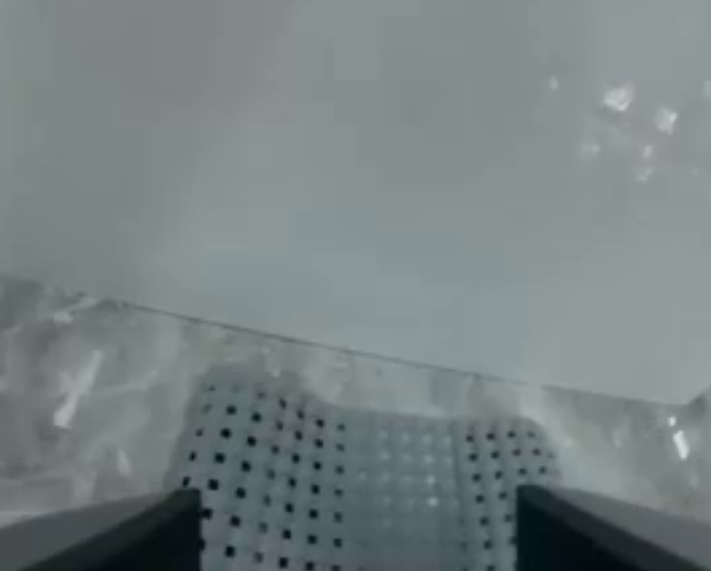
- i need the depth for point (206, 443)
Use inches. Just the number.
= 15.8
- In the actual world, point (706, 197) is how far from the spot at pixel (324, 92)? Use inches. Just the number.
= 16.2
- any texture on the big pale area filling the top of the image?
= It's mostly smooth and plain, with a few bright specks at the upper right.
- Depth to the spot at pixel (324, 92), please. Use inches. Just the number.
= 13.2
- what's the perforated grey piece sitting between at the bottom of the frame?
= the two dark gripper fingers
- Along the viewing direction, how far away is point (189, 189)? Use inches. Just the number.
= 16.0
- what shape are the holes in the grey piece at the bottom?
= They're small and roughly square.
